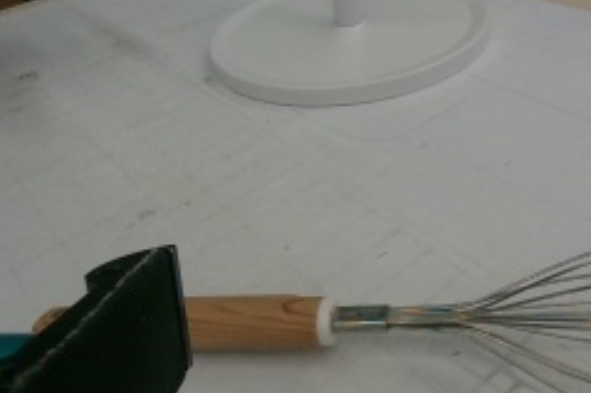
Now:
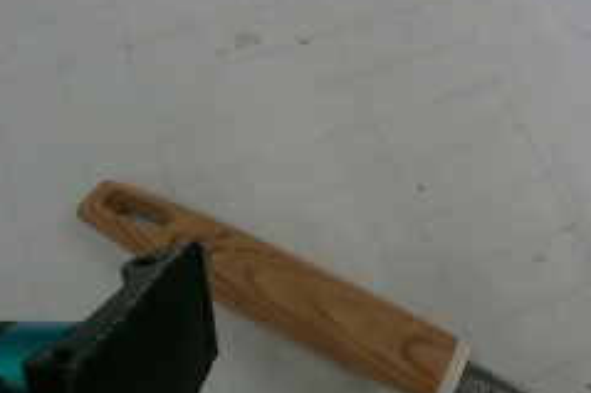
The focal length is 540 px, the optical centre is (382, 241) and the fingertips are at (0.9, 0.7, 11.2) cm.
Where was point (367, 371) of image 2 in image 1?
[267, 342]
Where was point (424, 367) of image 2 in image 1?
[301, 311]
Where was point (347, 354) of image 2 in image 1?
[246, 330]
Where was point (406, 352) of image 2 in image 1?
[287, 308]
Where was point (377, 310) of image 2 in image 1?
[261, 298]
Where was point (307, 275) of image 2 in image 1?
[210, 298]
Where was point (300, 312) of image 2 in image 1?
[207, 317]
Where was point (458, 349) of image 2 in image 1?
[325, 299]
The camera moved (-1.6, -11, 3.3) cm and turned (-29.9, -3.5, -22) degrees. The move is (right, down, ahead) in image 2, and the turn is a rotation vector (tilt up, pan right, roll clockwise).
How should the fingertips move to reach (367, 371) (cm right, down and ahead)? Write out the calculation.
Same point in image 1: (267, 342)
Lens distortion: small
Corrected for the turn = (267, 342) rotated by (29.9, 3.5, 22) degrees = (321, 11)
Disparity in y = 11 − 371 = -360 px
Pixels from centre = 11 − 241 = -230 px
Depth = (focal length × move down − pixels from centre × move ahead) / disparity = (540 × (-11) − (-230) × 3.3) / (-360) = (-5940 − (-759)) / (-360) = -5181 / (-360) = 14.4 cm
Right of the camera = (x − centre x) × depth / focal length = (367 − 382) × 14.4 / 540 = -0.4 cm
Down from the camera = (y − centre y) × depth / focal length = (371 − 241) × 14.4 / 540 = 3.5 cm
Offset = (right, down, depth) − fingertips = (-0.4, 3.5, 14.4) − (0.9, 0.7, 11.2) = (-1.3, 2.8, 3.2) cm
Between the fingers? no
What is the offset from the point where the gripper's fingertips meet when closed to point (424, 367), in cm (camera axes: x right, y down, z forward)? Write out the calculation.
Same point in image 1: (301, 311)
Lens distortion: small
Corrected for the turn = (301, 311) rotated by (29.9, 3.5, 22) degrees = (365, -8)
Disparity in y = -8 − 367 = -375 px
Pixels from centre = -8 − 241 = -249 px
Depth = (focal length × move down − pixels from centre × move ahead) / disparity = (540 × (-11) − (-249) × 3.3) / (-375) = (-5940 − (-821.7)) / (-375) = -5118.3 / (-375) = 13.6 cm
Right of the camera = (x − centre x) × depth / focal length = (424 − 382) × 13.6 / 540 = 1.1 cm
Down from the camera = (y − centre y) × depth / focal length = (367 − 241) × 13.6 / 540 = 3.2 cm
Offset = (right, down, depth) − fingertips = (1.1, 3.2, 13.6) − (0.9, 0.7, 11.2) = (0.2, 2.5, 2.4) cm
Between the fingers? no
